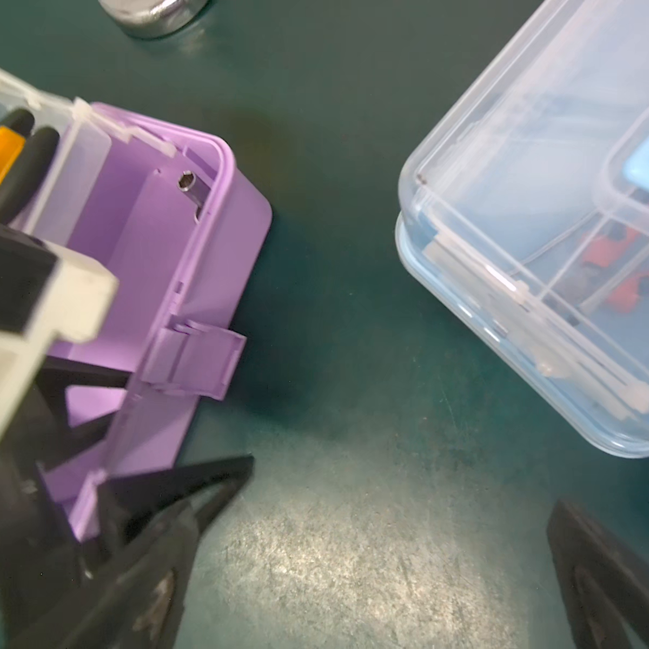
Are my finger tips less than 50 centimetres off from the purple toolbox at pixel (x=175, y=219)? Yes.
